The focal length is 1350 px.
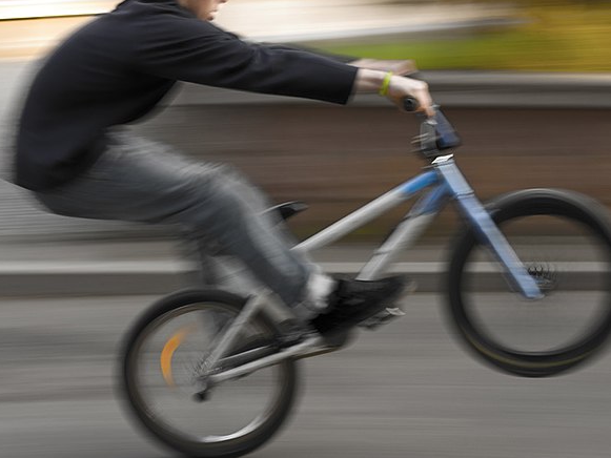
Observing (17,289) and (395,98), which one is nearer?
(395,98)

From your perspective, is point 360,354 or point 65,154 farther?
point 360,354

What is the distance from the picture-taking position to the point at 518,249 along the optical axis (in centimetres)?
466

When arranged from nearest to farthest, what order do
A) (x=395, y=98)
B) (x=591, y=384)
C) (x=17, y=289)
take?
(x=395, y=98), (x=591, y=384), (x=17, y=289)

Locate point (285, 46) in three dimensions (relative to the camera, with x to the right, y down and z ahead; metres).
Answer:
(-0.06, -0.59, 4.37)

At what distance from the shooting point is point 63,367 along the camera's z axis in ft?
18.4

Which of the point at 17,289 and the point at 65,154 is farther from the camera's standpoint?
the point at 17,289

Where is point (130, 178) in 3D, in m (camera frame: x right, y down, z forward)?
(-0.57, -0.17, 4.41)

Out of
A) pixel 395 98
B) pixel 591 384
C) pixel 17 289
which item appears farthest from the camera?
pixel 17 289

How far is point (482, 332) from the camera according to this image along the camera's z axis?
15.6ft

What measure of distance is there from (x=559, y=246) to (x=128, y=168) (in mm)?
1488

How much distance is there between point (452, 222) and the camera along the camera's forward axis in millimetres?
7305

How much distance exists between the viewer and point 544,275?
4.69 m

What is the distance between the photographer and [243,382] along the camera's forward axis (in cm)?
464

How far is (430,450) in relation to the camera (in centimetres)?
458

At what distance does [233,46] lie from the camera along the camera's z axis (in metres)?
4.21

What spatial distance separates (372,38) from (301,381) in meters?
3.38

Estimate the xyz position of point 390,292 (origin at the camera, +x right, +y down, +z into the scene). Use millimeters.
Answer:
(283, 212, 4506)

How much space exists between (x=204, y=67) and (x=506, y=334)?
1459mm

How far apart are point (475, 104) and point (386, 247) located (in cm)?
279

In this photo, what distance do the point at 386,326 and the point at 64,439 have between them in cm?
180

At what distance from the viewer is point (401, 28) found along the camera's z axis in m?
7.69

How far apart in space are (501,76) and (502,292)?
9.14 ft
